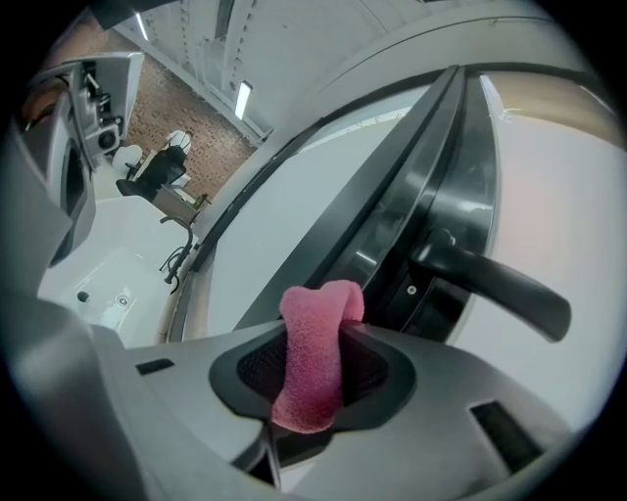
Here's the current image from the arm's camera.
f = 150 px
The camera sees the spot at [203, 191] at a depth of 313cm.
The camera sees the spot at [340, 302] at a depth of 10cm.
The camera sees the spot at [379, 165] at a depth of 18cm.
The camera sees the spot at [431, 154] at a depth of 15cm.
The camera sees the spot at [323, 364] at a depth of 8cm.
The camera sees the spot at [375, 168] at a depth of 18cm.
